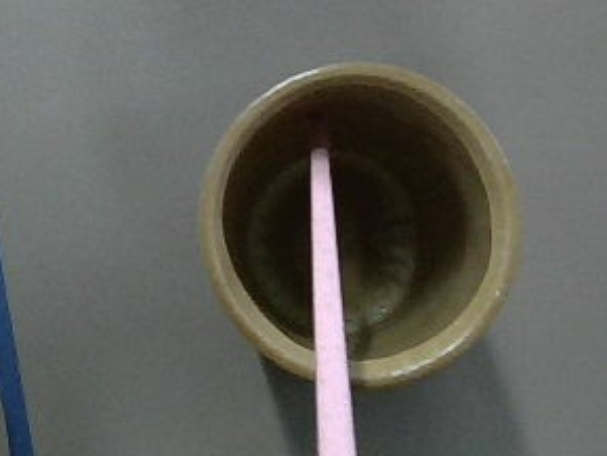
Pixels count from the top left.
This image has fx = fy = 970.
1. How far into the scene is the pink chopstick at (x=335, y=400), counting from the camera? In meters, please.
0.187 meters.
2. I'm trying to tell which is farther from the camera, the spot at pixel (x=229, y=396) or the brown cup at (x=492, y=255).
The spot at pixel (x=229, y=396).
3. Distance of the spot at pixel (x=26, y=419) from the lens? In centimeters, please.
37.1 centimeters.
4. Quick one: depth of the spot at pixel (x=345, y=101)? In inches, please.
10.8 inches.
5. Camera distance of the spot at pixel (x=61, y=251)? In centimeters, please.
37.4 centimeters.
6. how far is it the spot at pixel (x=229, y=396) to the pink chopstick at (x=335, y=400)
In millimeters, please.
193 millimeters.
